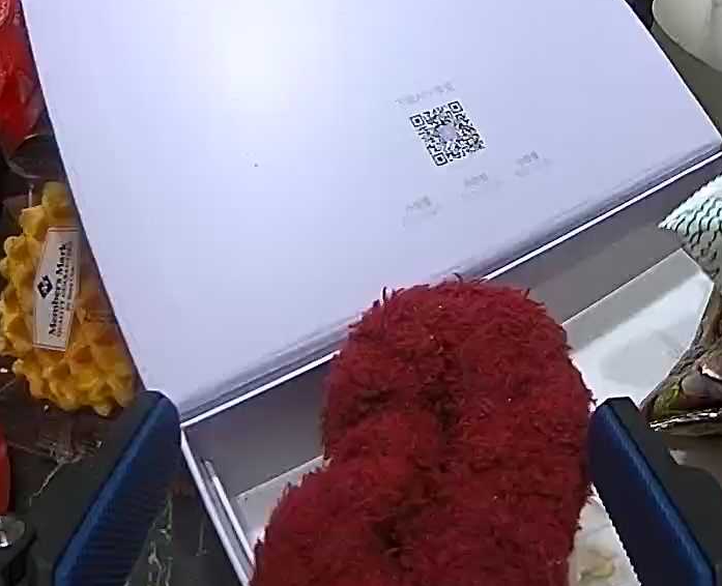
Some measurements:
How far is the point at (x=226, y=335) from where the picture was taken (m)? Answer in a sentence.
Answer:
The estimated depth of the point at (x=226, y=335) from the camera is 0.17 m.
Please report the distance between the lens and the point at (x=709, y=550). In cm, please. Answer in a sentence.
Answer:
The range from the camera to the point at (x=709, y=550) is 7 cm.
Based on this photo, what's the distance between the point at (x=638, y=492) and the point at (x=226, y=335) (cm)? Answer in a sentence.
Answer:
Between the point at (x=638, y=492) and the point at (x=226, y=335), the distance is 11 cm.
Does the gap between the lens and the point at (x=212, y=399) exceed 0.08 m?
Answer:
Yes.
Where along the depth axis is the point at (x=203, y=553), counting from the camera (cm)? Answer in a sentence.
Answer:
From the viewpoint of this photo, the point at (x=203, y=553) is 19 cm away.
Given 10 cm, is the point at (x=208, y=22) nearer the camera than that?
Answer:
No.
